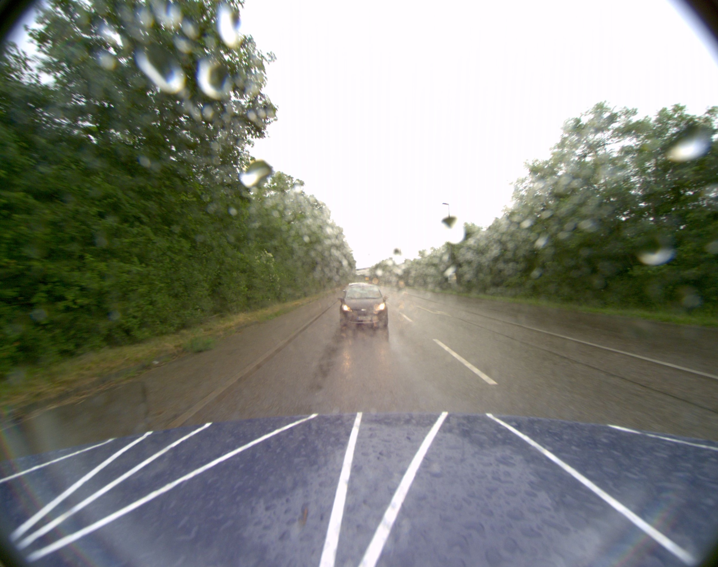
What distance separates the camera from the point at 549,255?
15.2m

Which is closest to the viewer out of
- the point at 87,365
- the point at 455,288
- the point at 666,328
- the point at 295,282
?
the point at 87,365

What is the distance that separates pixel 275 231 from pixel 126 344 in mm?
11455

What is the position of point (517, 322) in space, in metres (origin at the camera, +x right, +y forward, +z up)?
(5.77, 9.27, -1.34)

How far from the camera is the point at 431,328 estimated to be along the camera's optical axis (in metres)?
8.71

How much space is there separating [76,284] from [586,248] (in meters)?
17.6

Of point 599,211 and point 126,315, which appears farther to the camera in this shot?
point 599,211

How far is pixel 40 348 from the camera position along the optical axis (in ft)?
13.1

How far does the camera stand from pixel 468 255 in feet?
79.3

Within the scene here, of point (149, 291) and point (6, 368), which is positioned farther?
point (149, 291)

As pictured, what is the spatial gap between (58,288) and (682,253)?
1611cm

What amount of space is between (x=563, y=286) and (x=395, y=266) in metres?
64.3

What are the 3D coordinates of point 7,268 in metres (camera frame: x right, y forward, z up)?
(-5.36, 3.83, 0.26)

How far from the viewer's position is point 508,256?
19960 millimetres

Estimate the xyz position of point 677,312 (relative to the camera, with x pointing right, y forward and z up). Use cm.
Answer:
(1105, 879, -90)

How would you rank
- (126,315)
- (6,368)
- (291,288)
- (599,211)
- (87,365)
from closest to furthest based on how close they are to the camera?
(6,368) < (87,365) < (126,315) < (599,211) < (291,288)

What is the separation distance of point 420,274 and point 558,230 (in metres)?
30.0

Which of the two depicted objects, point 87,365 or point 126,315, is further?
point 126,315

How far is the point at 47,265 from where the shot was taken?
14.3ft

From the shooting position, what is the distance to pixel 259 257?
46.9 feet

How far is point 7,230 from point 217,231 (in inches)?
251

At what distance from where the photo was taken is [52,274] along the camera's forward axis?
4247mm

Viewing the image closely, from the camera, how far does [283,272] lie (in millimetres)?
16628
